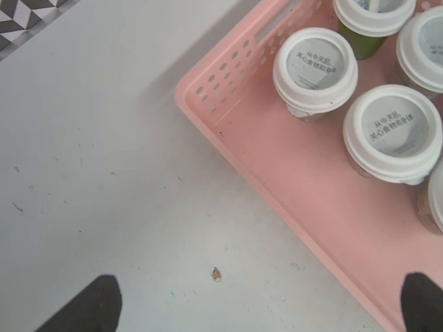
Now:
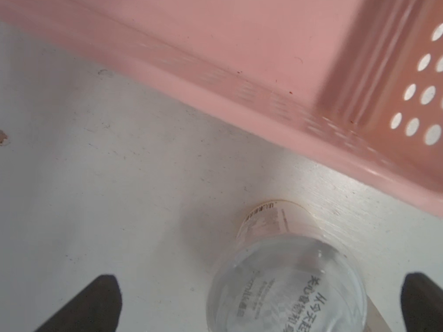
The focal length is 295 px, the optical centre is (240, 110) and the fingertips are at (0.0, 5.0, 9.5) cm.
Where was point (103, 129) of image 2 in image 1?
[280, 301]
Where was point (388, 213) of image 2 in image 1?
out of view
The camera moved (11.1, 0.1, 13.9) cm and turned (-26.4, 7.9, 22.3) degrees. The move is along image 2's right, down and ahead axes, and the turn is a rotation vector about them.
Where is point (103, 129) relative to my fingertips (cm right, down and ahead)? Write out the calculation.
In image 1: (280, 301)
Lens distortion: small
Without the rotation = (280, 301) rotated by (26.4, -7.9, -22.3) degrees = (271, 128)
Disparity in x = 271 - 103 = 168 px
Pixels from centre = 271 - 240 = 31 px
Depth = (focal length * move right - pixels from centre * move ahead) / disparity = (295 * 11.1 - 31 * 13.9) / 168 = (3274.5 - 430.9) / 168 = 2843.6 / 168 = 16.9 cm
Right of the camera = (x - centre x) * depth / focal length = (103 - 240) * 16.9 / 295 = -7.8 cm
Down from the camera = (y - centre y) * depth / focal length = (129 - 110) * 16.9 / 295 = 1.1 cm
From the fingertips = (right, down, depth) - fingertips = (-7.8, 1.1, 16.9) - (0.0, 5.0, 9.5) = (-7.8, -3.9, 7.4) cm
Would closing now pinch that exact spot? no
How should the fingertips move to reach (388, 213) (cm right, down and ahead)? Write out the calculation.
In image 1: out of view, so can't triangulate
Estimated depth ~ 18.1 cm
Right of the camera ~ 9.0 cm
Down from the camera ~ 5.9 cm
From the fingertips = (right, down, depth) - fingertips = (9.0, 5.9, 18.1) - (0.0, 5.0, 9.5) = (9.0, 0.9, 8.6) cm
Would closing now pinch that exact spot? no
